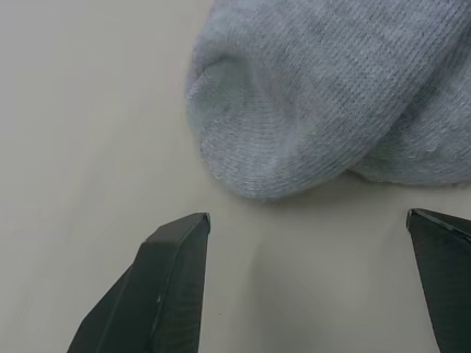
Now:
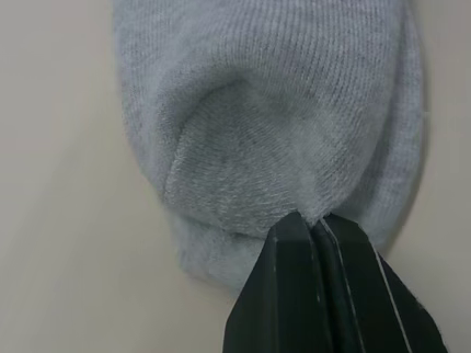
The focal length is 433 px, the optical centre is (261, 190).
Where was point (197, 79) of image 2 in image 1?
moved
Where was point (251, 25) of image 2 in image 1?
moved
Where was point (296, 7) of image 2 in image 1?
moved
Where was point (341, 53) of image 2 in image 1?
moved
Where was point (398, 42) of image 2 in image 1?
moved
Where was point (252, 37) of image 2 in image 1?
moved
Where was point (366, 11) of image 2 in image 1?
moved
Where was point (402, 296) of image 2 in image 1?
on the gripper
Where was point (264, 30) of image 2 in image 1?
moved
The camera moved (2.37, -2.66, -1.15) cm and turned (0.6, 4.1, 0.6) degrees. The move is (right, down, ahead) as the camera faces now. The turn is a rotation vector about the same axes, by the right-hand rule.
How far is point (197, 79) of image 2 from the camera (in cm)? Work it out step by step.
Match in image 1: it moved, so can't triangulate
Depth ~ 9.4 cm
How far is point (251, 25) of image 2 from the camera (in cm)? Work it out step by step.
Match in image 1: it moved, so can't triangulate
Depth ~ 8.7 cm
